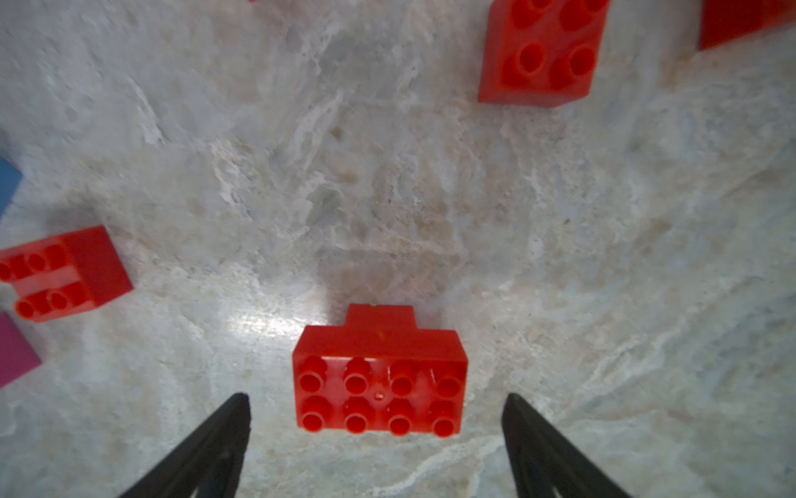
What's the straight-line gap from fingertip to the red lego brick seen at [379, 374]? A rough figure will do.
I estimate 10 millimeters.
